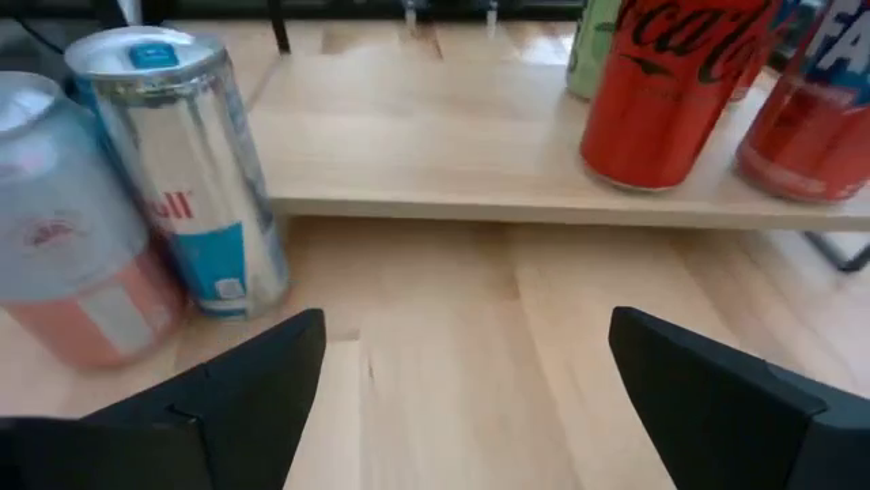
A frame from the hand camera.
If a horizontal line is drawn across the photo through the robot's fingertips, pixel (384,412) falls below it.
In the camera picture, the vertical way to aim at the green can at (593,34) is up.
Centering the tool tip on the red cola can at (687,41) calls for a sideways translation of 10.2 centimetres to the right.
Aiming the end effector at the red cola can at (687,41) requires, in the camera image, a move up.
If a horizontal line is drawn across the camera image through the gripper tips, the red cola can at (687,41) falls above it.
